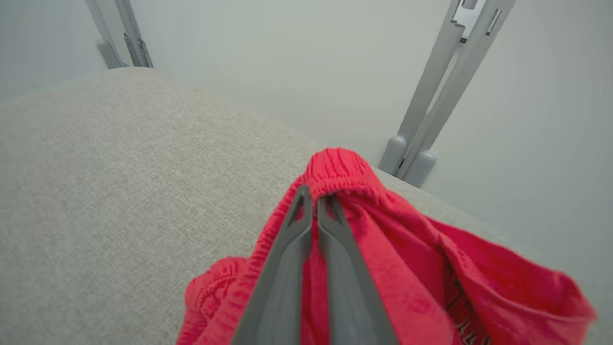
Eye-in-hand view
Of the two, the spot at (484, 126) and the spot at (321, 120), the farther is the spot at (321, 120).
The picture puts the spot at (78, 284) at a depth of 14.7cm.
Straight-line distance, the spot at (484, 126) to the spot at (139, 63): 115.6cm.
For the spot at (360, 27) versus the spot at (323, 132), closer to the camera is the spot at (360, 27).
